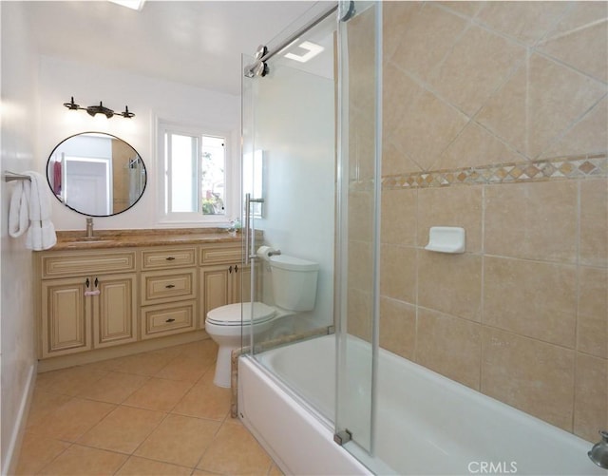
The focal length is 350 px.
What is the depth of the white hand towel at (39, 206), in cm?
151.9
